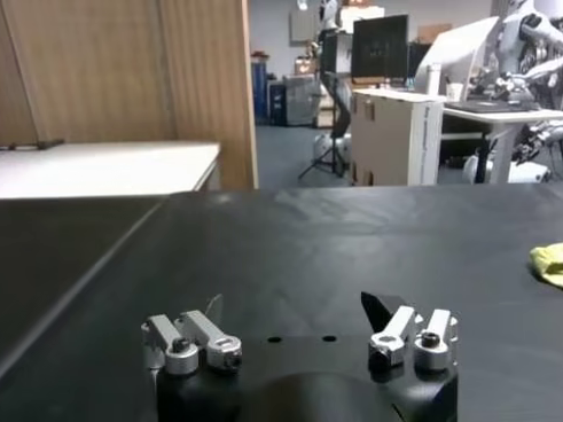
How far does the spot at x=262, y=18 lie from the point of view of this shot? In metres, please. Roughly 6.848 m
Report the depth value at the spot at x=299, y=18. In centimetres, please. Roughly 669.0 cm
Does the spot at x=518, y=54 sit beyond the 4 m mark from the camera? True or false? False
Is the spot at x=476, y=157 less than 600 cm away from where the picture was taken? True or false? True
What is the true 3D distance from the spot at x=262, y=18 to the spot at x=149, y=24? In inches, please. Roughly 244.8 in
